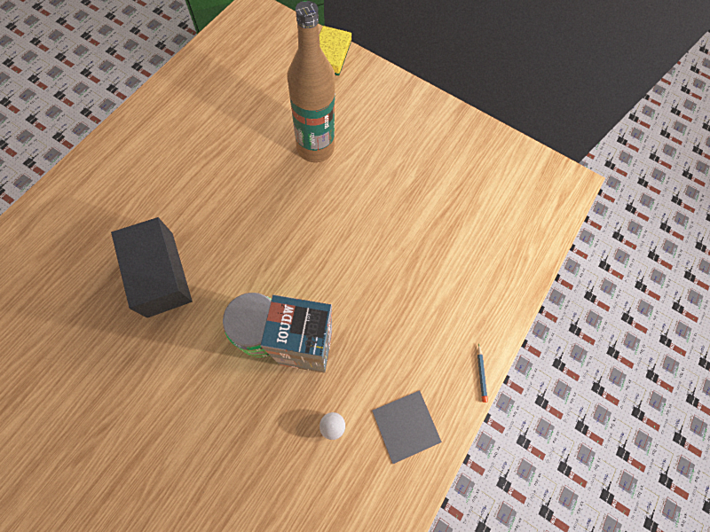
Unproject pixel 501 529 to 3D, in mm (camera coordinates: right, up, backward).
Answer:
(457, -821, -1296)

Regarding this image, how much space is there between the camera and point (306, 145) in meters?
0.776

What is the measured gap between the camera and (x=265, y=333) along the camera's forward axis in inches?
19.59

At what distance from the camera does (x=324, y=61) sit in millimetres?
627

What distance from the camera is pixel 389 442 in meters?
0.656

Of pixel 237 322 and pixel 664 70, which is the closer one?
pixel 237 322

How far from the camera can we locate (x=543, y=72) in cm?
108.3

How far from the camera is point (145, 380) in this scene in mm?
670

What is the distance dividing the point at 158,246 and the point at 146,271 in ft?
0.145

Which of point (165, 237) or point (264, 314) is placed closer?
point (264, 314)

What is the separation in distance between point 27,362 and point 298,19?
2.207 ft

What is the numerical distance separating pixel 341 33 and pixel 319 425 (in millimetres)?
798

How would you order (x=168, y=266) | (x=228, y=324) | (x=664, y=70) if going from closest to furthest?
(x=228, y=324)
(x=168, y=266)
(x=664, y=70)

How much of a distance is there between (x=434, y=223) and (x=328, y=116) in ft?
0.900

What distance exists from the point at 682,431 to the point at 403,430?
1323 mm

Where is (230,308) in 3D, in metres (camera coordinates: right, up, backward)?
(-0.182, -0.062, -0.610)

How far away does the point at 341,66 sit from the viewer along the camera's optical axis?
0.894 metres

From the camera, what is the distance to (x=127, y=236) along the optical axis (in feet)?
2.229

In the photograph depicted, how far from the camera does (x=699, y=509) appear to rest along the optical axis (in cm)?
134.4

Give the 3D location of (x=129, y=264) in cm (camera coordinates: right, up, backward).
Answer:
(-35.9, 0.2, -66.3)

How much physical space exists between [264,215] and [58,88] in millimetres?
1611

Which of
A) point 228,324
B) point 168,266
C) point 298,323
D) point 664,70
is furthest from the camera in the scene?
point 664,70

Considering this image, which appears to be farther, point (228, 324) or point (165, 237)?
point (165, 237)
